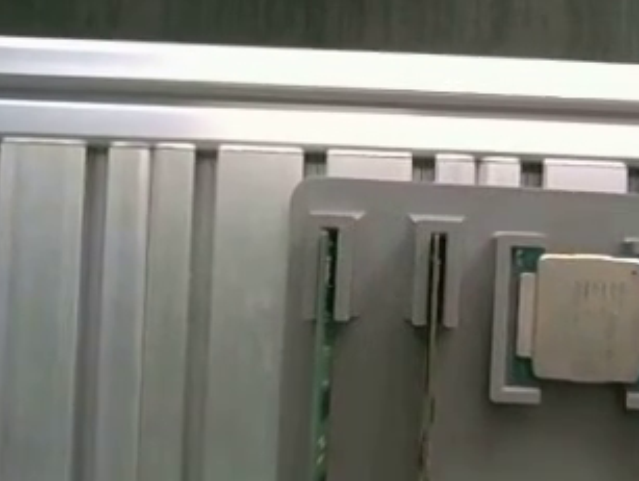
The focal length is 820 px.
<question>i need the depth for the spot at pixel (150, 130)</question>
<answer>0.306 m</answer>
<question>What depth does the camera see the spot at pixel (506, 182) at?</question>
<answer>0.296 m</answer>
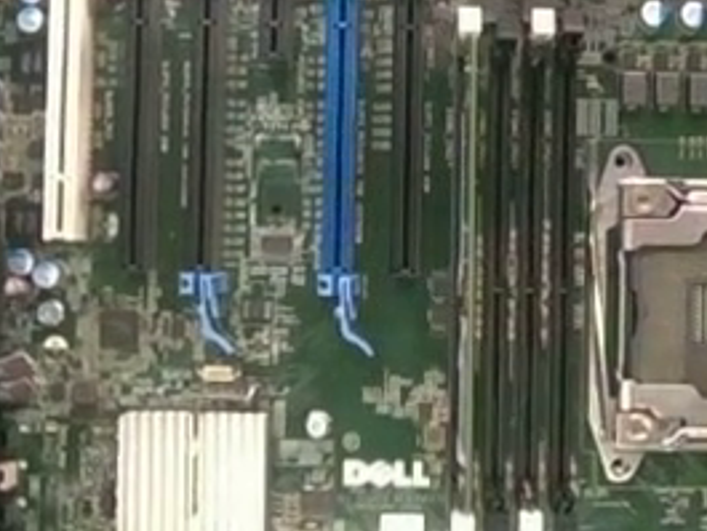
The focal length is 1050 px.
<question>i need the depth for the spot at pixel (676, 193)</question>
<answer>0.316 m</answer>
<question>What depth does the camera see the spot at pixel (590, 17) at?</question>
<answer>0.320 m</answer>
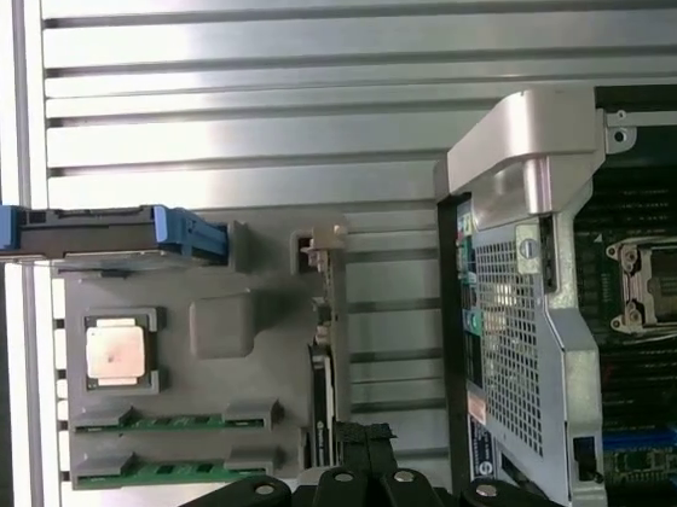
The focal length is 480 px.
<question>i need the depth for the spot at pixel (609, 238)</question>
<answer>0.366 m</answer>
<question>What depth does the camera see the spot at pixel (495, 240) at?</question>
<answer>0.289 m</answer>
